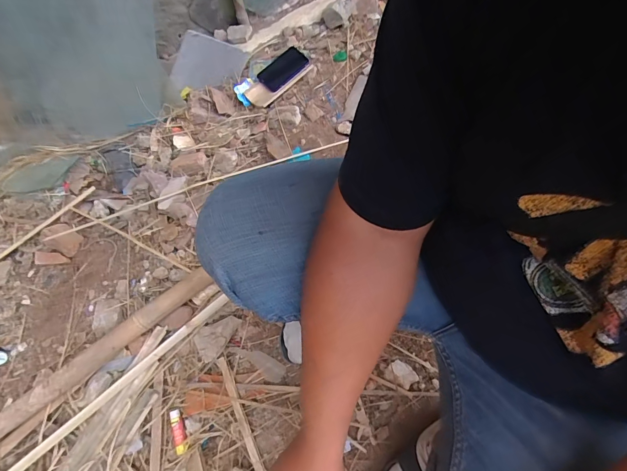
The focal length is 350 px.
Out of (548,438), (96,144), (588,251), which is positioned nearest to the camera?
(588,251)

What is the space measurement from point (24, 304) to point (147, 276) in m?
0.29

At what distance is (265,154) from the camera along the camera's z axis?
3.018ft

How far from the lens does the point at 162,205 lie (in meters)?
0.82

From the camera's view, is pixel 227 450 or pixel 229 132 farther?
pixel 229 132

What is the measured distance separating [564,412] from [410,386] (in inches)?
15.54

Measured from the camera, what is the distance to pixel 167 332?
2.336 feet

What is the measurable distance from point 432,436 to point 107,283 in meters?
0.71

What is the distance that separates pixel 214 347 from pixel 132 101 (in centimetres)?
67.1

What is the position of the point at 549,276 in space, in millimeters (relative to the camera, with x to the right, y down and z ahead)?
(173, 30, 260)

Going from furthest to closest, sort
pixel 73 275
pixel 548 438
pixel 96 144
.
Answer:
pixel 96 144
pixel 73 275
pixel 548 438

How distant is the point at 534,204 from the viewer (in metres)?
0.22

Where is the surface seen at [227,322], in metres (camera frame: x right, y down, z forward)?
(-0.175, 0.176, 0.720)

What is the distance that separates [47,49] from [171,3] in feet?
1.02

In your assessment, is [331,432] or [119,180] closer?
[331,432]

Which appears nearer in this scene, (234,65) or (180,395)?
(180,395)

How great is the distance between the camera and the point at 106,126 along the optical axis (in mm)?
946

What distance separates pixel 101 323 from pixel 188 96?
611 mm

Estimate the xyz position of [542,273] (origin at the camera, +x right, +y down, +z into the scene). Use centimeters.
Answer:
(16.8, 2.8, 25.9)

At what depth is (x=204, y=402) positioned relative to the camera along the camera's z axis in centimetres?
66.2

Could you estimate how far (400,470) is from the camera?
1.910 ft

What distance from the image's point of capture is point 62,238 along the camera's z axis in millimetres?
827

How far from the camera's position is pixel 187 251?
2.542 feet
